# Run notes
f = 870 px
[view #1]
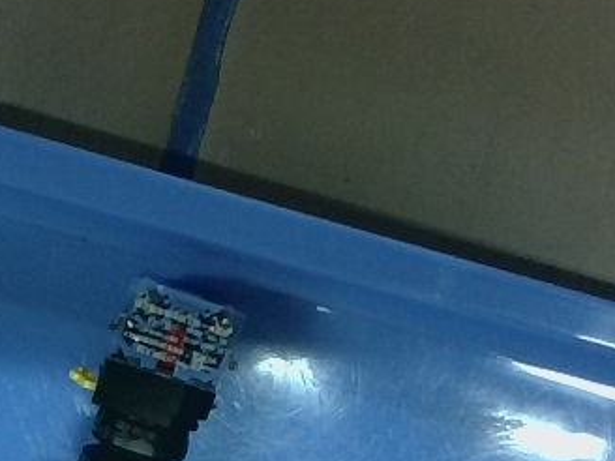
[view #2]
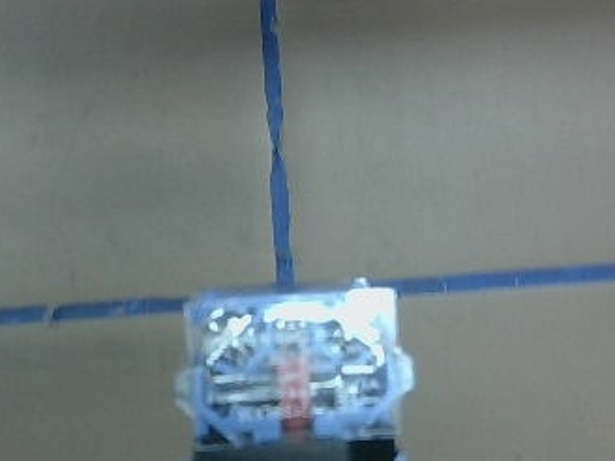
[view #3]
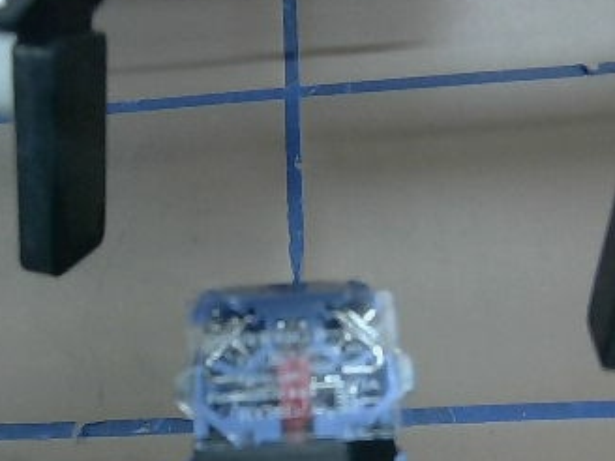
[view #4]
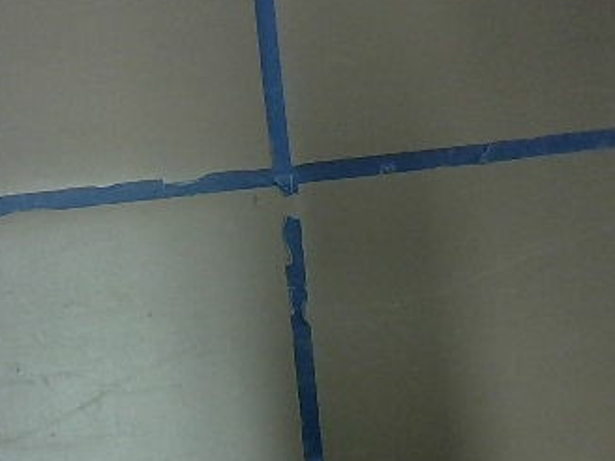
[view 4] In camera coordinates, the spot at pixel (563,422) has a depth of 47.1 centimeters.
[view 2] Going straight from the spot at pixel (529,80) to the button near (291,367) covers 42.6 centimeters.
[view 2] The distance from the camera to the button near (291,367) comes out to 13.8 centimeters.
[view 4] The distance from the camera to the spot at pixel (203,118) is 44.5 centimeters.
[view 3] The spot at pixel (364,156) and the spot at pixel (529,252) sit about 12.2 centimeters from each other.
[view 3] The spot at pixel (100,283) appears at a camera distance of 54.1 centimeters.
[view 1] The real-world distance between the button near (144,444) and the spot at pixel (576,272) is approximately 14.2 centimeters.
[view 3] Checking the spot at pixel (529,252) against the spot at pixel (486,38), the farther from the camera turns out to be the spot at pixel (486,38).
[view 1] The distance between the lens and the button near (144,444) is 23.1 centimeters.
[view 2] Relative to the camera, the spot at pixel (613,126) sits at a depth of 51.3 centimeters.
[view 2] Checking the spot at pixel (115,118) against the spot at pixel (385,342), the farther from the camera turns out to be the spot at pixel (115,118).
